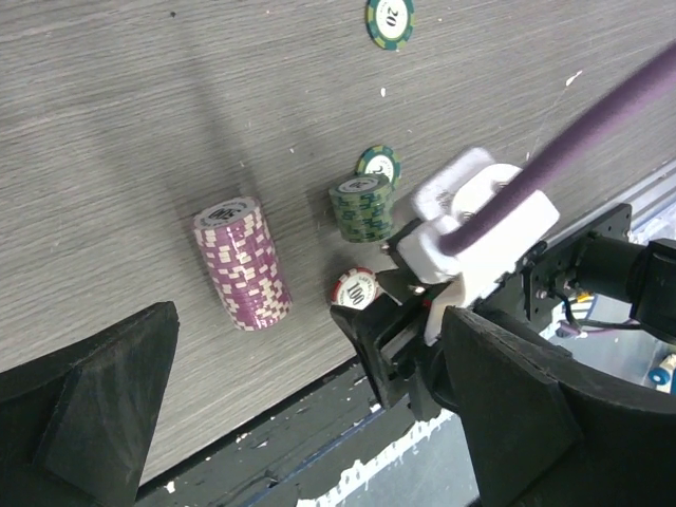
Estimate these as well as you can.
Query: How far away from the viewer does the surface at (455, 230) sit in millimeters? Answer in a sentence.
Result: The surface at (455, 230) lies at roughly 161 mm from the camera.
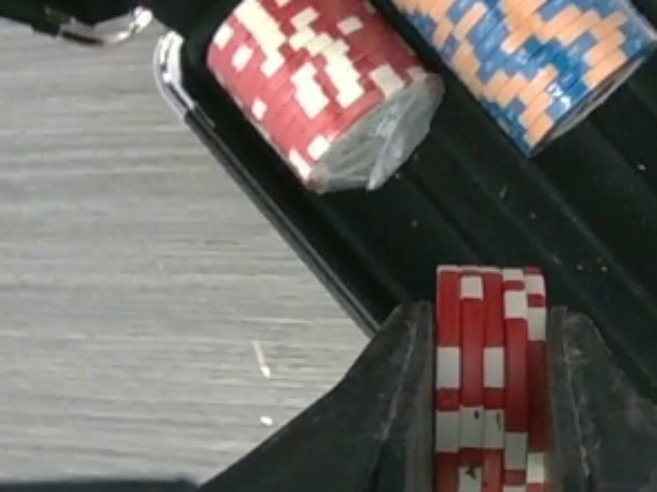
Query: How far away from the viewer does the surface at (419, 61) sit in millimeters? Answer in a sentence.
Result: The surface at (419, 61) lies at roughly 222 mm from the camera.
